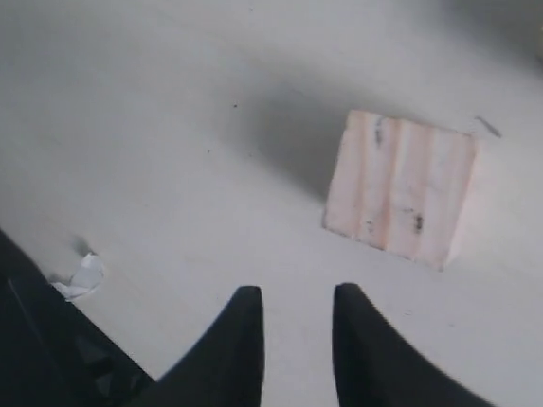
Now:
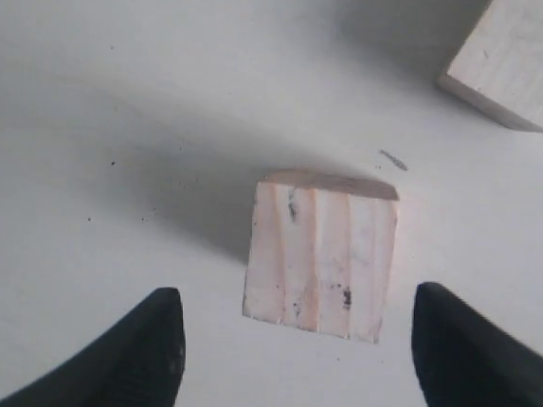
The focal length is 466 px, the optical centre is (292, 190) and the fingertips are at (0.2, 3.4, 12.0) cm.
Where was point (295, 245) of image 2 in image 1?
[376, 169]
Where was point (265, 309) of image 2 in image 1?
[342, 223]
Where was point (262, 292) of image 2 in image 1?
[341, 209]
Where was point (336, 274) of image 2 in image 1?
[411, 200]
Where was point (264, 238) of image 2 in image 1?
[349, 161]
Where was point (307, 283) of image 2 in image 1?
[383, 205]
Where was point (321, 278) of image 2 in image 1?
[396, 202]
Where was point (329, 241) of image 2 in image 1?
[408, 169]
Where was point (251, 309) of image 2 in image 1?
[330, 223]
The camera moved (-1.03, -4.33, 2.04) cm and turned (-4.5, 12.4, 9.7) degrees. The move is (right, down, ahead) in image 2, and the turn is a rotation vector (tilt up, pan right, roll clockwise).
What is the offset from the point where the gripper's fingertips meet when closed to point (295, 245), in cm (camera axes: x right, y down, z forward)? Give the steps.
In image 1: (376, 169)
Lens distortion: small
Corrected for the turn = (376, 169) rotated by (4.5, -12.4, -9.7) degrees = (267, 127)
Disparity in y = 127 - 245 = -118 px
Pixels from centre = 127 - 190 = -63 px
Depth = (focal length * move down - pixels from centre * move ahead) / disparity = (466 * (-4.33) - (-63) * 2.04) / (-118) = (-2017.78 - (-128.52)) / (-118) = -1889.26 / (-118) = 16.0 cm
Right of the camera = (x - centre x) * depth / focal length = (295 - 292) * 16.0 / 466 = 0.1 cm
Down from the camera = (y - centre y) * depth / focal length = (245 - 190) * 16.0 / 466 = 1.9 cm
From the fingertips = (right, down, depth) - fingertips = (0.1, 1.9, 16.0) - (0.2, 3.4, 12.0) = (-0.1, -1.5, 4.0) cm
Would the fingertips close on that exact spot? no
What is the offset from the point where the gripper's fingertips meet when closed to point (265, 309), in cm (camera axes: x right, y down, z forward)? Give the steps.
In image 1: (342, 223)
Lens distortion: small
Corrected for the turn = (342, 223) rotated by (4.5, -12.4, -9.7) degrees = (243, 186)
Disparity in y = 186 - 309 = -123 px
Pixels from centre = 186 - 190 = -4 px
Depth = (focal length * move down - pixels from centre * move ahead) / disparity = (466 * (-4.33) - (-4) * 2.04) / (-123) = (-2017.78 - (-8.16)) / (-123) = -2009.62 / (-123) = 16.3 cm
Right of the camera = (x - centre x) * depth / focal length = (265 - 292) * 16.3 / 466 = -0.9 cm
Down from the camera = (y - centre y) * depth / focal length = (309 - 190) * 16.3 / 466 = 4.2 cm
From the fingertips = (right, down, depth) - fingertips = (-0.9, 4.2, 16.3) - (0.2, 3.4, 12.0) = (-1.1, 0.8, 4.3) cm
Would the fingertips close on that exact spot? no
